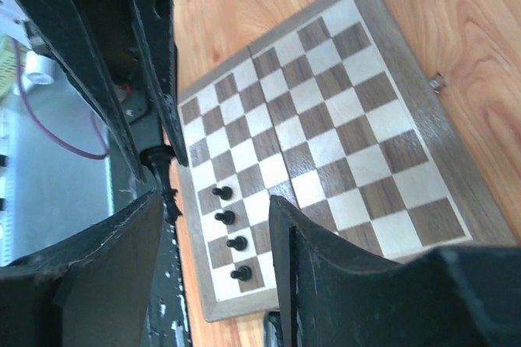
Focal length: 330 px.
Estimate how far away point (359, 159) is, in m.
0.30
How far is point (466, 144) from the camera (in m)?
0.27
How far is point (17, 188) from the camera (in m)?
0.74
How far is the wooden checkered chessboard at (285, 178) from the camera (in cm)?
34.1
